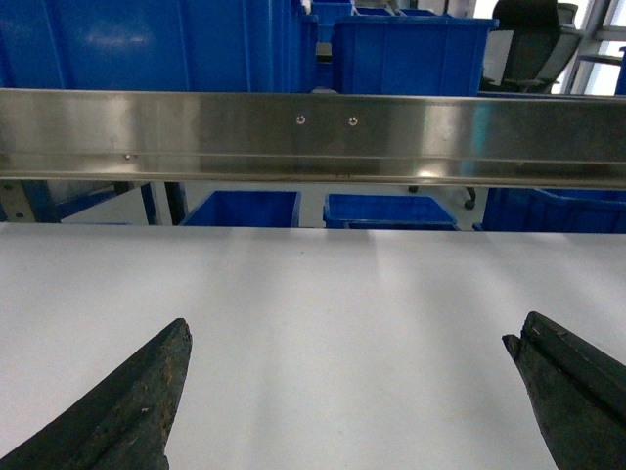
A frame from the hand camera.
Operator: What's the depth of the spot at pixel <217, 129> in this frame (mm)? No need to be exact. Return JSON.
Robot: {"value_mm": 432}
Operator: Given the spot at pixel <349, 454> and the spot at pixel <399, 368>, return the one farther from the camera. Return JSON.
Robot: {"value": "spot at pixel <399, 368>"}
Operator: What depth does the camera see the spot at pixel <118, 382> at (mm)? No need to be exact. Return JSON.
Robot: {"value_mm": 75}
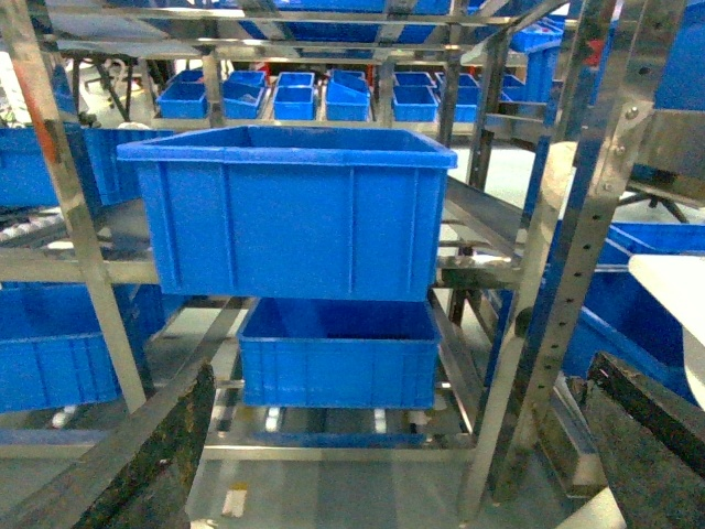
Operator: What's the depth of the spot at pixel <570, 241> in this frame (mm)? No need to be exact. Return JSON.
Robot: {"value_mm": 692}
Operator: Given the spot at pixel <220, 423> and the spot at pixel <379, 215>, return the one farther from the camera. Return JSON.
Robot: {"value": "spot at pixel <220, 423>"}
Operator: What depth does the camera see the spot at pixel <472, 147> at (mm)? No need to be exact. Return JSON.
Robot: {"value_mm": 1216}
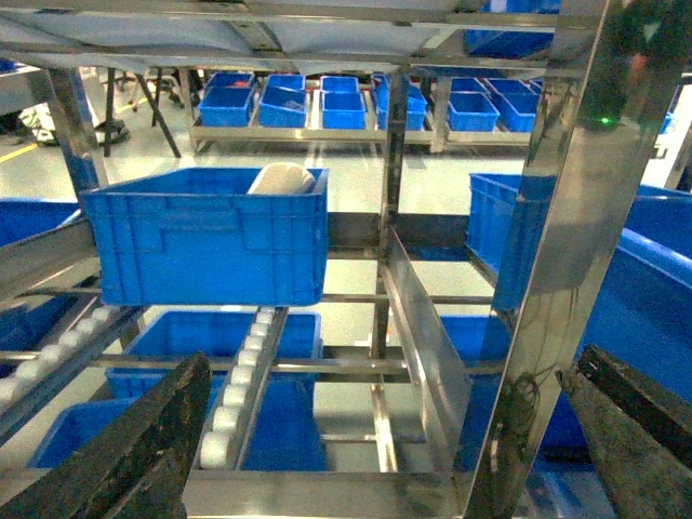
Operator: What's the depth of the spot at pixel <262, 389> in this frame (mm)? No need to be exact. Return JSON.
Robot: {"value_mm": 494}
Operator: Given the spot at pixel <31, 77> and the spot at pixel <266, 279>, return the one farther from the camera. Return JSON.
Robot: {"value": "spot at pixel <31, 77>"}
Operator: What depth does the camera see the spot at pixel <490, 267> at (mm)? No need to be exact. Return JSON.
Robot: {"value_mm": 837}
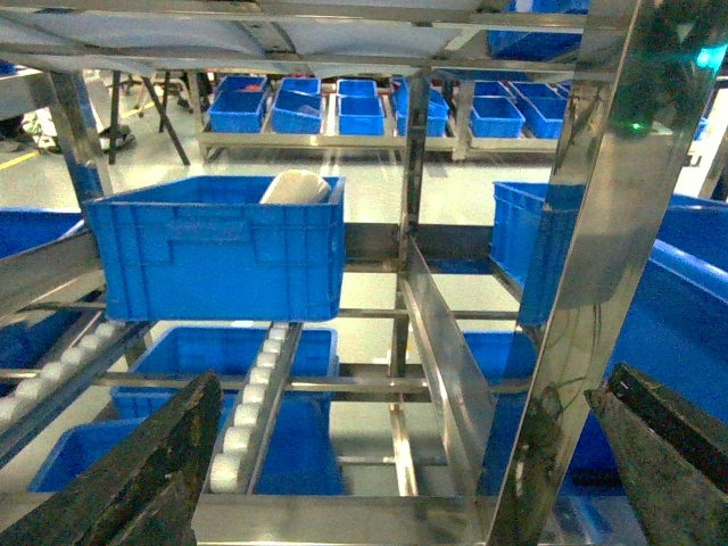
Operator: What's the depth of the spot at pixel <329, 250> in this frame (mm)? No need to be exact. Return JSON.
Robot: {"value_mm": 597}
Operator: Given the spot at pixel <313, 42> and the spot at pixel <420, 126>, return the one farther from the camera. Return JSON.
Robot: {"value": "spot at pixel <420, 126>"}
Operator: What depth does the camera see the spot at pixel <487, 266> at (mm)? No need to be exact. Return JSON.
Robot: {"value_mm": 986}
